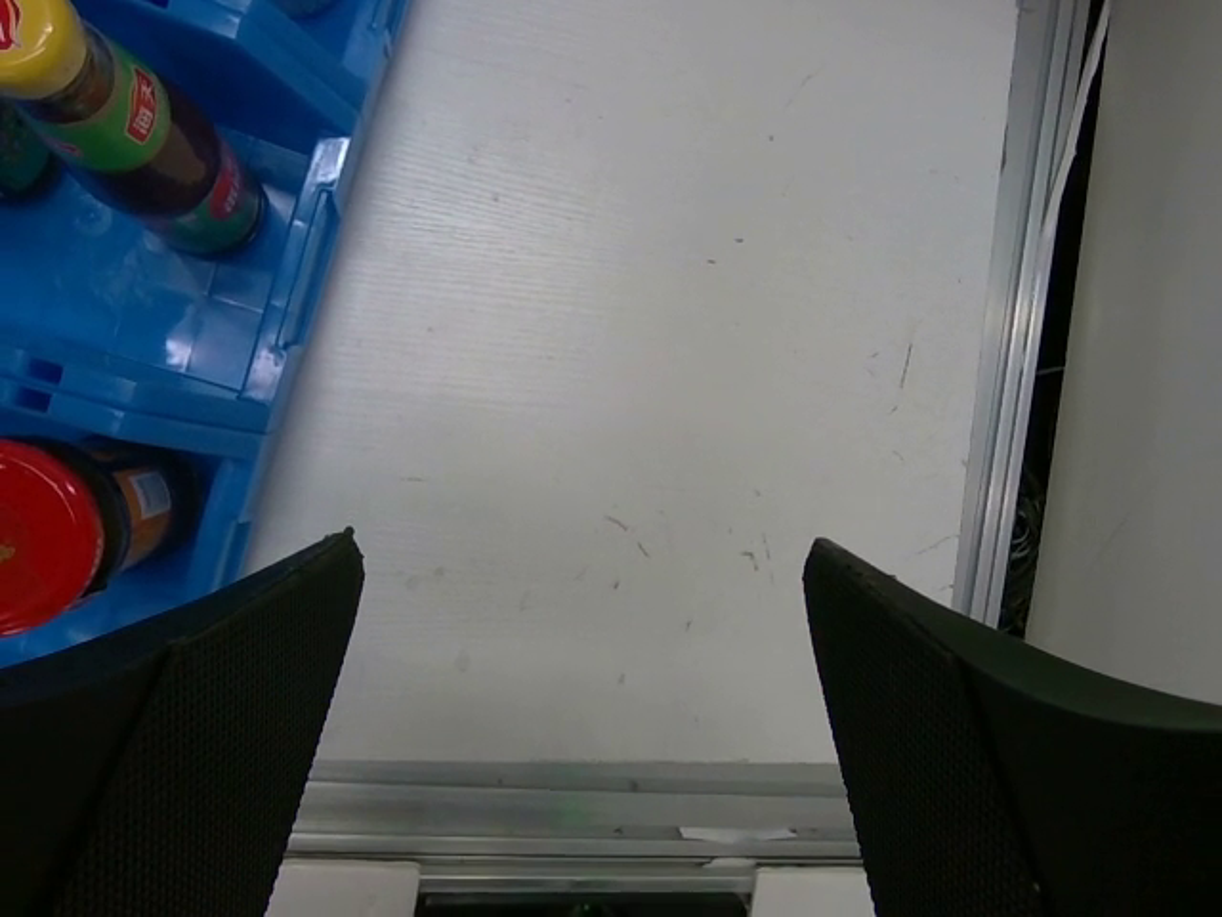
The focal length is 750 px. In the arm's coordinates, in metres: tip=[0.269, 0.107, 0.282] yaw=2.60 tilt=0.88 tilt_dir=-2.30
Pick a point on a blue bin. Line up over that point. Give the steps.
Blue bin: at (138, 342)
Spot straight below the gripper: (492, 485)
Gap right in the picture ≈ -0.177 m
Gap up in the picture ≈ 0.072 m
Picture right, in the arm's axes = (cos(yaw), sin(yaw)) = (cos(2.60), sin(2.60)) = (-0.857, 0.516)
Picture up, in the arm's axes = (-sin(yaw), cos(yaw)) = (-0.516, -0.857)
Move = gap right × picture right + gap up × picture up = -0.177 × (-0.857, 0.516) + 0.072 × (-0.516, -0.857) = (0.115, -0.153) m
New position = tip + move = (0.269, 0.107) + (0.115, -0.153) = (0.384, -0.046) m
Distance to move = √(0.115² + (-0.153)²) = 0.191 m
Lined up before the move (within 0.02 m)? 0.191 ≥ 0.02, so no
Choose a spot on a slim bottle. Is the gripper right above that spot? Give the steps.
Slim bottle: at (134, 138)
Spot straight below the gripper: (492, 485)
Gap right in the picture ≈ -0.127 m
Gap up in the picture ≈ 0.122 m
Picture right, in the arm's axes = (cos(yaw), sin(yaw)) = (cos(2.60), sin(2.60)) = (-0.857, 0.516)
Picture up, in the arm's axes = (-sin(yaw), cos(yaw)) = (-0.516, -0.857)
Move = gap right × picture right + gap up × picture up = -0.127 × (-0.857, 0.516) + 0.122 × (-0.516, -0.857) = (0.046, -0.170) m
New position = tip + move = (0.269, 0.107) + (0.046, -0.170) = (0.315, -0.063) m
Distance to move = √(0.046² + (-0.170)²) = 0.176 m
Lined up (within 0.02 m)? 0.176 ≥ 0.02, so no
